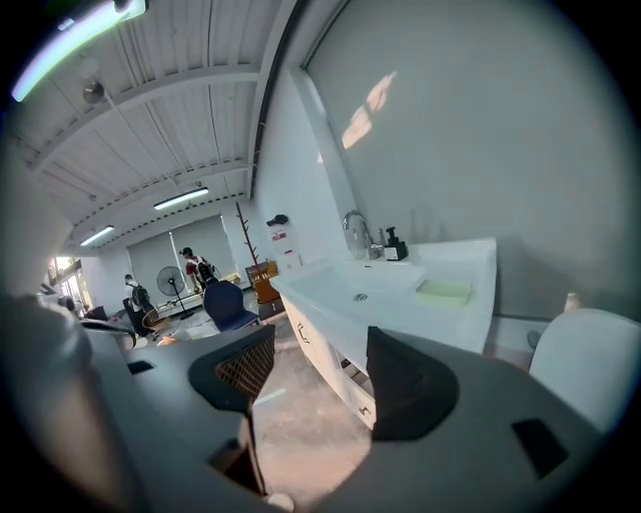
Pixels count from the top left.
> I'd like the distance from the camera to point (371, 240). (in centimeters) Digits only.
74
> Under 70 centimeters from the camera, the soap bar at (443, 292)?
yes
> Find the distance between point (294, 120) and the camera. (in centimeters) Digits only.
108
